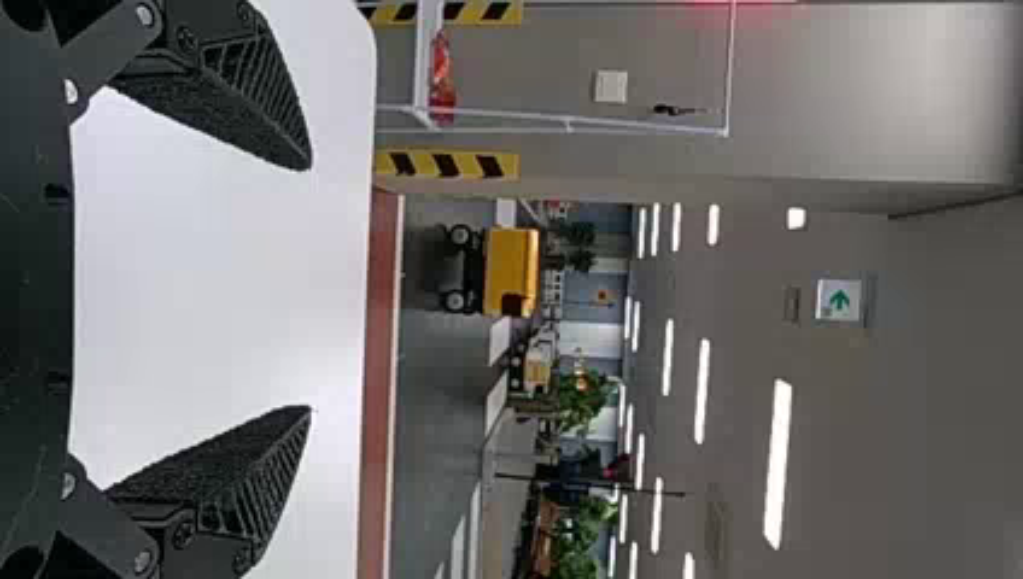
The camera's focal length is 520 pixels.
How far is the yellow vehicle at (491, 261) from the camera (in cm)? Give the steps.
True size ≈ 68.8 cm
Opposite edges: (488, 315), (494, 230)
Size in the image = √((494 − 488)² + (315 − 230)²) = 85 px
Distance = focal length × true size ÷ size in the image = 520 × 68.8 ÷ 85 = 420.9 cm
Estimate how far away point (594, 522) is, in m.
10.70
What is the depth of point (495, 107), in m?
2.19
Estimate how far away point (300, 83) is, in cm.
48.8
